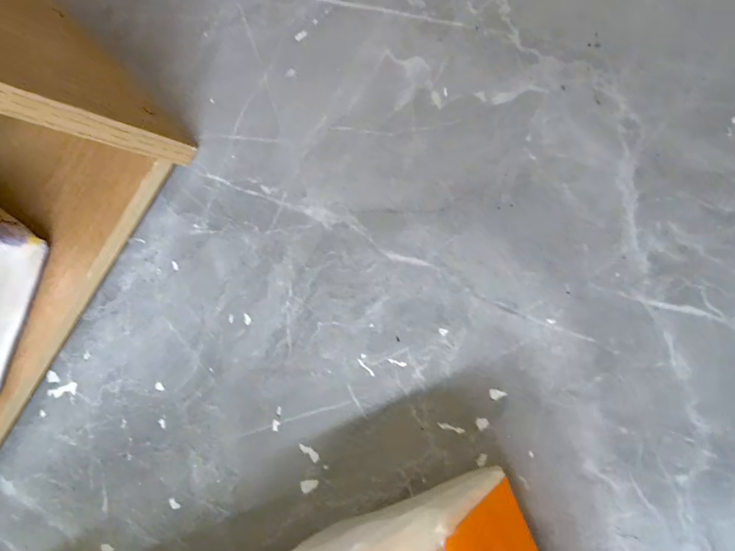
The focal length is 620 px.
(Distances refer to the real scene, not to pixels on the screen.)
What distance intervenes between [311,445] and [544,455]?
0.335ft

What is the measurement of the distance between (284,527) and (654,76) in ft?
0.782

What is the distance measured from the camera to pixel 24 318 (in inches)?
13.25

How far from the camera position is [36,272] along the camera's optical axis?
327 millimetres

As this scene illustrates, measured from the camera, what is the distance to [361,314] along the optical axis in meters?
0.284

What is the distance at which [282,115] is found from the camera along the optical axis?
0.305 m

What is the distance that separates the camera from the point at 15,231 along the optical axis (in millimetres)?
314

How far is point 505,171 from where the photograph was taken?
263 mm

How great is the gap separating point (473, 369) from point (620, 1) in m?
0.148

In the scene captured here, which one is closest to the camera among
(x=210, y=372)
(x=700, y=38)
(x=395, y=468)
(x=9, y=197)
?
(x=700, y=38)

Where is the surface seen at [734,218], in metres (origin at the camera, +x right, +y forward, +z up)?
(0.129, 0.232, 0.020)

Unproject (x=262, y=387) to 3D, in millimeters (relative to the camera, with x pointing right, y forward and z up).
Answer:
(-52, 302, -50)

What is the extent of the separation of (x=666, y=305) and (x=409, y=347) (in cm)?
9.9

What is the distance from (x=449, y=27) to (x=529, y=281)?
109 mm

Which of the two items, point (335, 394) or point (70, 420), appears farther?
point (70, 420)

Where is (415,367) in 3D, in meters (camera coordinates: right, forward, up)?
(0.020, 0.274, -0.036)

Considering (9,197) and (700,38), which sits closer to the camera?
(700,38)

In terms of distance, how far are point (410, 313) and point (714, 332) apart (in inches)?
4.40

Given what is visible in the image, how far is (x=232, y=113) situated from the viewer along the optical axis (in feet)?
1.035

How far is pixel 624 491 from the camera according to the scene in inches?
9.56

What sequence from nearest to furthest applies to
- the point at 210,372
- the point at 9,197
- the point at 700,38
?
the point at 700,38 < the point at 210,372 < the point at 9,197

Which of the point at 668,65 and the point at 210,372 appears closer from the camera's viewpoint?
the point at 668,65

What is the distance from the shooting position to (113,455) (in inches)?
13.27
